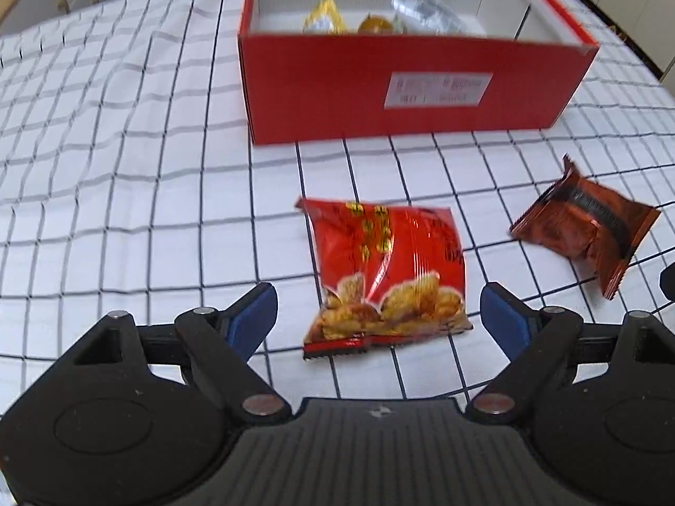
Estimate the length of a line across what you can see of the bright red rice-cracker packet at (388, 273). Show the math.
Physical span ≈ 8.3 cm
Edges: (320, 277), (464, 270)
Span in pixels = √((464 − 320)² + (277 − 270)²) = 144 px
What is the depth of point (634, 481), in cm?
3.5
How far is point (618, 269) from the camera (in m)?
0.237
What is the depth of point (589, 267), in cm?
27.7
